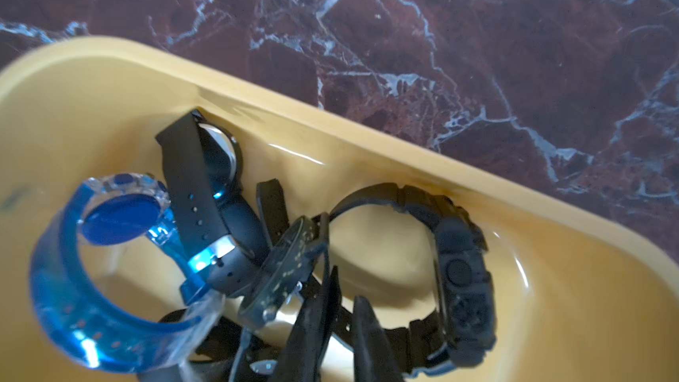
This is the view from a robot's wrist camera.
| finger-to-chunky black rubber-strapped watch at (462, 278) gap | 45 millimeters. |
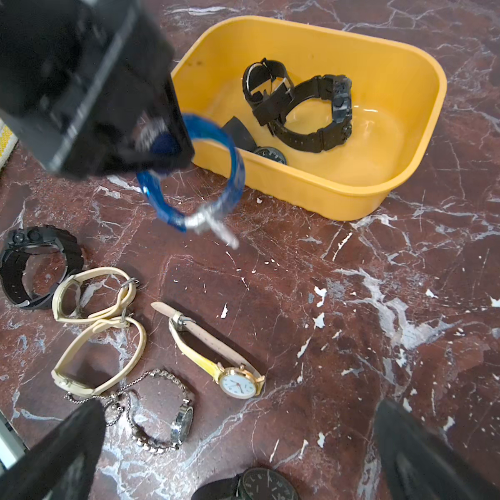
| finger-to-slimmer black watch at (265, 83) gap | 343 millimeters. |
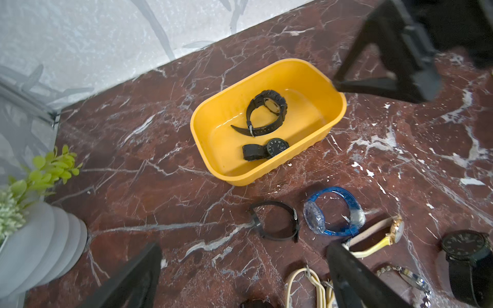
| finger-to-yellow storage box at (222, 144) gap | 261 millimeters. |
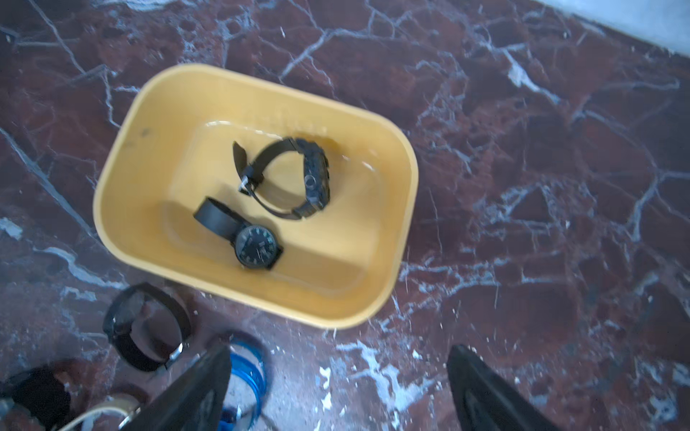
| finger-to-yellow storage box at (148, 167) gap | 241 millimeters. |
